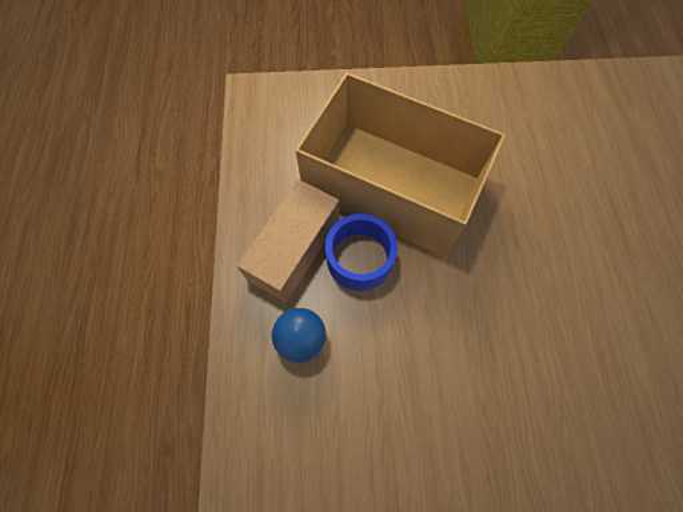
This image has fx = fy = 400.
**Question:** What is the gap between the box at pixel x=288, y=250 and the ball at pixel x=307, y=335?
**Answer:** approx. 21 mm

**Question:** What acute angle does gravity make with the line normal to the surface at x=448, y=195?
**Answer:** approx. 0°

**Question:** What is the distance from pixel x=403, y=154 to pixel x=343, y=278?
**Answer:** approx. 236 mm

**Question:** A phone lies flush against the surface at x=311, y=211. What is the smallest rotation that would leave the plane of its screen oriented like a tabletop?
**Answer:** approx. 0°

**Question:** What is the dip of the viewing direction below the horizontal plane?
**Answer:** approx. 69°

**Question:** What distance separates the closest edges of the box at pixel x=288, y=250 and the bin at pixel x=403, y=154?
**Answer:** approx. 12 mm

